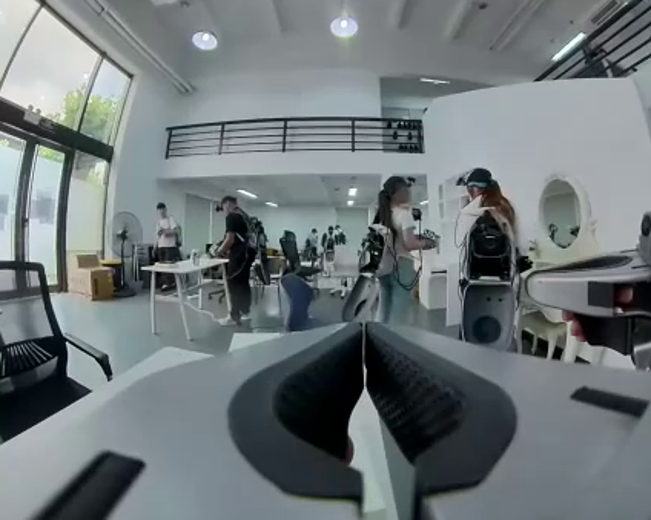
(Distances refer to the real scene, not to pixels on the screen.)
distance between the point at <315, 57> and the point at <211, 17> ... 2.9 metres
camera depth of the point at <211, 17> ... 3.6 metres
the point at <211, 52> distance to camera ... 4.9 metres
